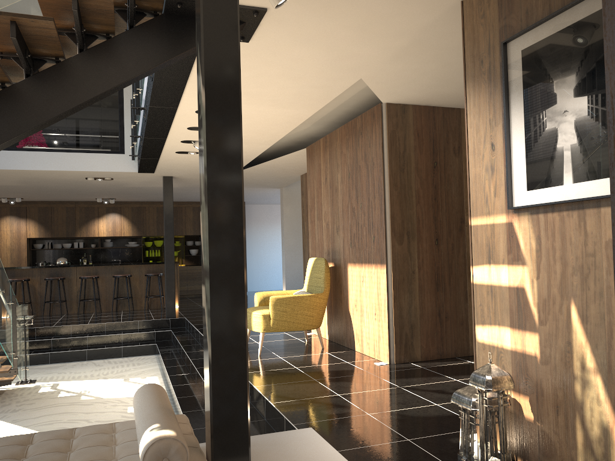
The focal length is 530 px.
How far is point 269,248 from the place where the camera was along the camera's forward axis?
1672cm

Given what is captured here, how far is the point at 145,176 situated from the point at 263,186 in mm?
2927

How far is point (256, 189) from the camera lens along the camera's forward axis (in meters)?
12.8

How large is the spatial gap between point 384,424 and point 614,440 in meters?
1.56

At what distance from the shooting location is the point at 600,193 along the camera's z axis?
2325mm

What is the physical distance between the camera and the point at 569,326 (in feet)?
8.30

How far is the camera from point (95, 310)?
37.8ft

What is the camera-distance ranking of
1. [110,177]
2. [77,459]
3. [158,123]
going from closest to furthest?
1. [77,459]
2. [158,123]
3. [110,177]

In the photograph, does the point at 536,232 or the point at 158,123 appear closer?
the point at 536,232

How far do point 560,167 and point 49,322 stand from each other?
9.76 m

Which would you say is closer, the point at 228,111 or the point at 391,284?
the point at 228,111

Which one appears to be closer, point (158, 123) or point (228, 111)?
point (228, 111)

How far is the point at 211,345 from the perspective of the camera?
93.4 inches

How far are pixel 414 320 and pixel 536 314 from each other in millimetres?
2831

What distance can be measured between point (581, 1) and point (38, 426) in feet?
19.3

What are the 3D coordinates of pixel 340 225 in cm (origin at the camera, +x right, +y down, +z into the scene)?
(41, -15, 656)

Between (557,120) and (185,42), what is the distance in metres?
2.21

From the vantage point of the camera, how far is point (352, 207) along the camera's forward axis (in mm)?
6209

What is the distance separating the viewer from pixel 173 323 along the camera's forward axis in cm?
996

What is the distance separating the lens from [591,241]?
7.88 ft

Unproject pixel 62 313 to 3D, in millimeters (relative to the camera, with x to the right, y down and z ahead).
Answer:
(-5196, 1611, 11306)

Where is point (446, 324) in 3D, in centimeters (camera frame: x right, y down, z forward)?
(148, 92, 565)

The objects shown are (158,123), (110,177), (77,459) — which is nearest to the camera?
(77,459)
